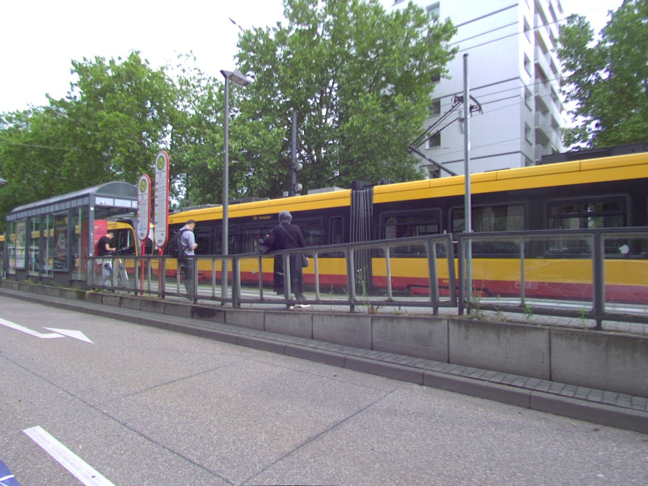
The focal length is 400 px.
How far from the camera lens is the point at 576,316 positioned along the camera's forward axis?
13.7ft

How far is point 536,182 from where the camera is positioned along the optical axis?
372 inches

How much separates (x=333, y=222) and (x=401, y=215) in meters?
2.48

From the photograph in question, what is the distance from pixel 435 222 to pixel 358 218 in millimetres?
2451

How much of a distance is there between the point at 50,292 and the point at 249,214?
7.12 meters

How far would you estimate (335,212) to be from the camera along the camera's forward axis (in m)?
12.9

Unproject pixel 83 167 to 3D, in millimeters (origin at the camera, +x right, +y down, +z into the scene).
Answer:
(-19693, -6005, 31644)

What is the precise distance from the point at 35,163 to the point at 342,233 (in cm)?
4079

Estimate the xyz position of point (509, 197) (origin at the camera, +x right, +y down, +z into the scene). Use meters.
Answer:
(4.36, -1.04, 9.89)

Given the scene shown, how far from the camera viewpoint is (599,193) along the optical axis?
897 centimetres

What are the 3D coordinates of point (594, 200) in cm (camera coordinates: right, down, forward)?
(567, -88, 896)

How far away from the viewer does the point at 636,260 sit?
847cm

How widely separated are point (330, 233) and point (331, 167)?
1508 cm

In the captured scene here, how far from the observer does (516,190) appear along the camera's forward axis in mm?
9817

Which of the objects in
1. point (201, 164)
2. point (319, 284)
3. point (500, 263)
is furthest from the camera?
point (201, 164)

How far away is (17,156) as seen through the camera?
128 ft

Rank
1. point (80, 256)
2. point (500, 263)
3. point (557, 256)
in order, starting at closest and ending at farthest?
point (557, 256) < point (500, 263) < point (80, 256)

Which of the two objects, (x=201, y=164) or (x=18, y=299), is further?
(x=201, y=164)

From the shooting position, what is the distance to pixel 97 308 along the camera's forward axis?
9673 millimetres

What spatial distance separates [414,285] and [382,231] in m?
1.82

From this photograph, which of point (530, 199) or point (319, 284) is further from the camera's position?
point (530, 199)

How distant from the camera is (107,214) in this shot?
46.7 ft

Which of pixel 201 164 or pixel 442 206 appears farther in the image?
pixel 201 164
